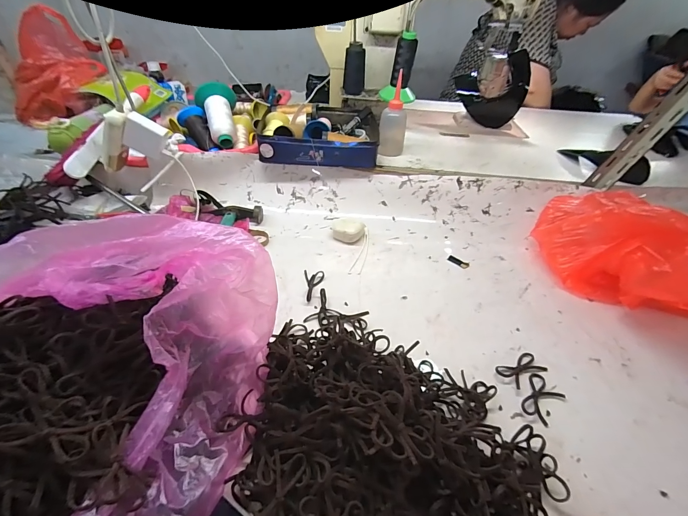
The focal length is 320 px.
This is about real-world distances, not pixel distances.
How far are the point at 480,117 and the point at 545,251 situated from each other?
47.2 cm

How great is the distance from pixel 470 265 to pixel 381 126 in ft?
1.182

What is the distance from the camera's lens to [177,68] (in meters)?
1.735

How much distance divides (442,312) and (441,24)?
1703 millimetres

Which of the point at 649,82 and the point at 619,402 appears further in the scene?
the point at 649,82

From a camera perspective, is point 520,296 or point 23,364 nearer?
point 23,364

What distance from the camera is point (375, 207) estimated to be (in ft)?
2.328

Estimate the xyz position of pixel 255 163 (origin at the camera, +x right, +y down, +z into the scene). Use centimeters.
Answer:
(-19.2, -20.5, 69.8)

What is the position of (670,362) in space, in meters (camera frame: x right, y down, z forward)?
(0.489, 0.156, 0.482)

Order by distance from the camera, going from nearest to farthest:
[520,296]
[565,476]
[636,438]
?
[565,476], [636,438], [520,296]

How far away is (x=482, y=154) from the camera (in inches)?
30.25

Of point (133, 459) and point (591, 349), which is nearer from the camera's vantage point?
point (133, 459)

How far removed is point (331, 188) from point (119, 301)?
0.459 meters

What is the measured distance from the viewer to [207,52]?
1.732 metres

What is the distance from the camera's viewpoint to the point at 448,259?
62.6 cm

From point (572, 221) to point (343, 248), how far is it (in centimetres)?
41.7

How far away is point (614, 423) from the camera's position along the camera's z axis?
1.346 ft

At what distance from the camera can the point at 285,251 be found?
611mm

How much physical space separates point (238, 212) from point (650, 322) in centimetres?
76.8

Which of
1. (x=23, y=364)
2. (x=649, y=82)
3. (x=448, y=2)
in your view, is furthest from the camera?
(x=448, y=2)

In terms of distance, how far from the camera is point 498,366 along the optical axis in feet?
1.463

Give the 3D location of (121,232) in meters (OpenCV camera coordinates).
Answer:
(-0.249, -0.028, 0.361)

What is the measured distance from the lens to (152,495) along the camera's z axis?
26.7 centimetres
